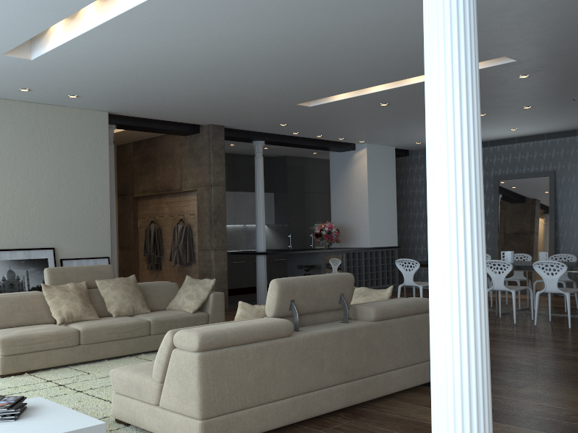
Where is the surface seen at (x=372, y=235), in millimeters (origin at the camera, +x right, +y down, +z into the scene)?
(1658, 386, 12959)

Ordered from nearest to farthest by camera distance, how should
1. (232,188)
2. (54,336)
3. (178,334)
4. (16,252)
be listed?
1. (178,334)
2. (54,336)
3. (16,252)
4. (232,188)

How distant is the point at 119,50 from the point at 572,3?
3914 mm

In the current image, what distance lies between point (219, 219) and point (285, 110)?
2115mm

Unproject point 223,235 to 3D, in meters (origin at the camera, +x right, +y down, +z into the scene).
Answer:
(-1.04, 0.31, 10.30)

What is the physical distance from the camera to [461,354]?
1953 mm

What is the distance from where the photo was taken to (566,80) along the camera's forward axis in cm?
788

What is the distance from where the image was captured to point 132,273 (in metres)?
11.9

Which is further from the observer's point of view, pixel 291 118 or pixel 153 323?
pixel 291 118

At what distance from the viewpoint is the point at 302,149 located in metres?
13.6

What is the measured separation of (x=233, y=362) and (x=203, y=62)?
147 inches

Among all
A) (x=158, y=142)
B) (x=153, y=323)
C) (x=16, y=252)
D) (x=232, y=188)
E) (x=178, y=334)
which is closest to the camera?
(x=178, y=334)

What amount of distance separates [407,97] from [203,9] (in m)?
4.17

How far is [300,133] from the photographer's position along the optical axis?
37.4 feet

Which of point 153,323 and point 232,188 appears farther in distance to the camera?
point 232,188

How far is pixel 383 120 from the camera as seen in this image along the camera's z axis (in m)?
10.3

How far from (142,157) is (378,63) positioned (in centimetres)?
600

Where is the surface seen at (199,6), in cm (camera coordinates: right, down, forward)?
(-69, -161, 500)

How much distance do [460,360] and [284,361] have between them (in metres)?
2.21

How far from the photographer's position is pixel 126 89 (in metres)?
7.66

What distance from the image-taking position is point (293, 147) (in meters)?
12.4

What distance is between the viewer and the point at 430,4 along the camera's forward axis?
2023mm

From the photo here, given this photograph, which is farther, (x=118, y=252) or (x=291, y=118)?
(x=118, y=252)
